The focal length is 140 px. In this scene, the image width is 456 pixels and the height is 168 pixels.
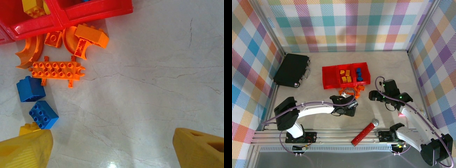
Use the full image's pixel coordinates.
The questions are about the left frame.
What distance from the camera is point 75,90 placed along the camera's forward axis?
0.255 m

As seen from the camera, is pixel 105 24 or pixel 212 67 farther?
pixel 105 24

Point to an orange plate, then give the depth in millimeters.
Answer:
[56, 70], 249 millimeters

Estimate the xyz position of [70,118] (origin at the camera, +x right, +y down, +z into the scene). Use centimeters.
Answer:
(-7.4, 6.4, 25.4)

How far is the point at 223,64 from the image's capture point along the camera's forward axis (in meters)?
0.186

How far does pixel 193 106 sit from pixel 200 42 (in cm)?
9.3

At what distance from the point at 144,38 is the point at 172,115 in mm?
128

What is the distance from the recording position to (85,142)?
24.0cm

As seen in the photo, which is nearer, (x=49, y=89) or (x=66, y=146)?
(x=66, y=146)

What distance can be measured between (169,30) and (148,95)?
10.6 cm

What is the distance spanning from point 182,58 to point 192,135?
155 millimetres

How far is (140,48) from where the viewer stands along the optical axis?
224 mm

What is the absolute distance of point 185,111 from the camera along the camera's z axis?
0.642 feet

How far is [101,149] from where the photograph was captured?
0.756ft

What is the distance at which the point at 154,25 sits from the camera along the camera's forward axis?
0.721 feet

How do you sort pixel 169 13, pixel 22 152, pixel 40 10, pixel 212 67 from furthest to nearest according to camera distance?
pixel 40 10 → pixel 169 13 → pixel 212 67 → pixel 22 152

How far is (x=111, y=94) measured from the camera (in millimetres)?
233

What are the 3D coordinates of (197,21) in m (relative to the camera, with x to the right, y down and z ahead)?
(0.128, -0.093, 0.201)
